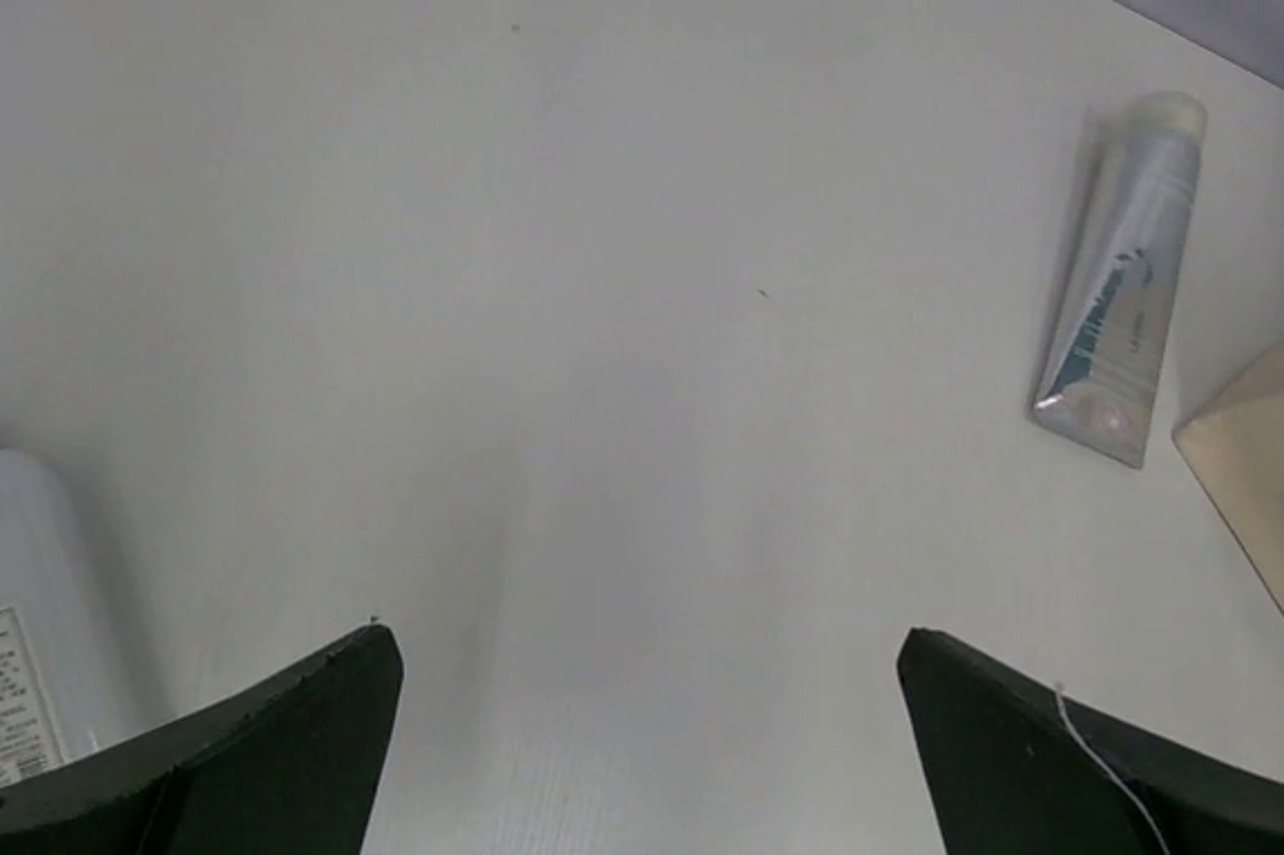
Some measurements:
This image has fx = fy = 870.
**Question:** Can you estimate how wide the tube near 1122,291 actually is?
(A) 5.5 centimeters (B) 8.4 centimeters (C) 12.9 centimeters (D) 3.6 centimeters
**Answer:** (A)

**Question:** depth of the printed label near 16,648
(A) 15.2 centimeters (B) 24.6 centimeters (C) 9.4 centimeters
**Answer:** (B)

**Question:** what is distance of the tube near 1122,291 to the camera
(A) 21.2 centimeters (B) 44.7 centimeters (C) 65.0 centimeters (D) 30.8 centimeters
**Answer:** (B)

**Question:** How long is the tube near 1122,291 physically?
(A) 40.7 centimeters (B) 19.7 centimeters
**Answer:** (B)

